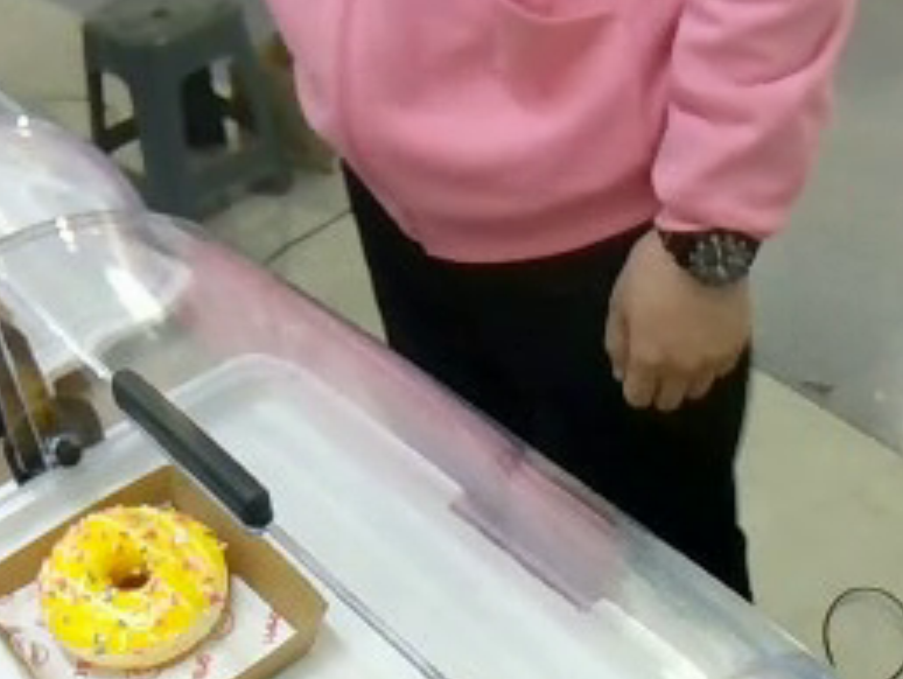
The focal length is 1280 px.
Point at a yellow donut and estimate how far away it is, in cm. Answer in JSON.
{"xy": [138, 572], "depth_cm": 63.1}
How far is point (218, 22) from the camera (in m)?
2.164
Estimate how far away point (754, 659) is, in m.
0.455
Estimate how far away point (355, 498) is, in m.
0.659
